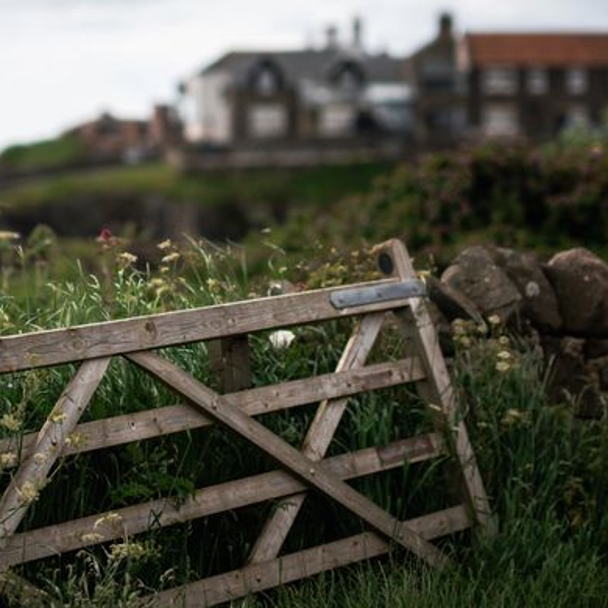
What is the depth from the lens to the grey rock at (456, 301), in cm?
753.1
